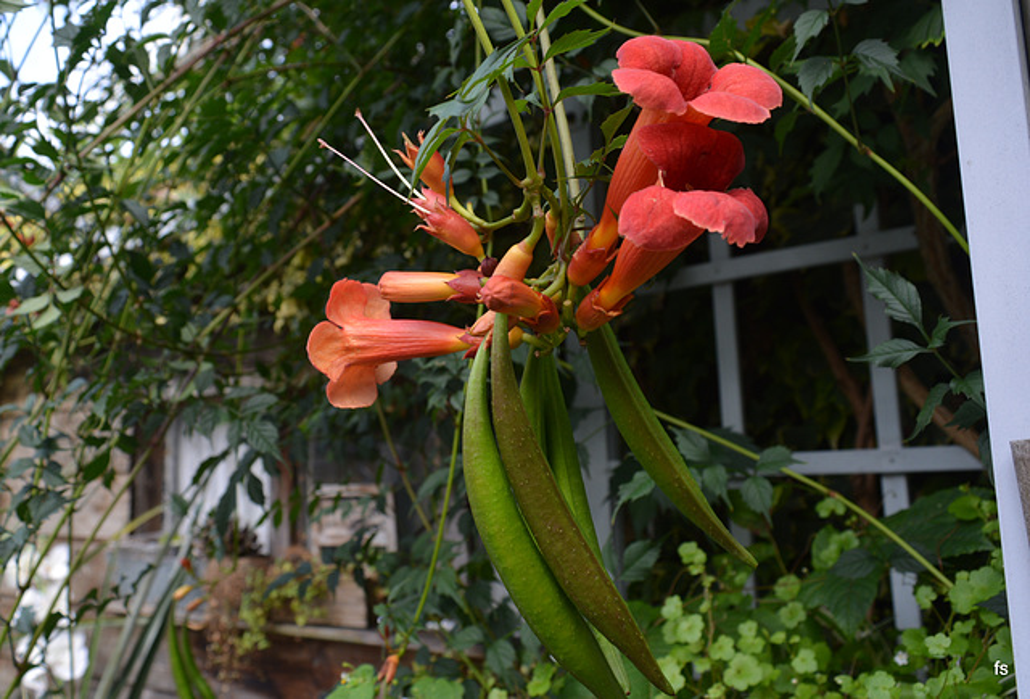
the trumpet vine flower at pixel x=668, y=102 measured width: 4.6 cm
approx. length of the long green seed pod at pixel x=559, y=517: 11.1 cm
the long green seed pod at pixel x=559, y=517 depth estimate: 25.0 cm
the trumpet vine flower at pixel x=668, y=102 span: 7.8 cm
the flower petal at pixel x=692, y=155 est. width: 1.9 cm
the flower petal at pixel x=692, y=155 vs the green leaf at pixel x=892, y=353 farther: the green leaf
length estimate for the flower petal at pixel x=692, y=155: 3.2 cm
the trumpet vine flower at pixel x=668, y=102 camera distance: 25.6 cm
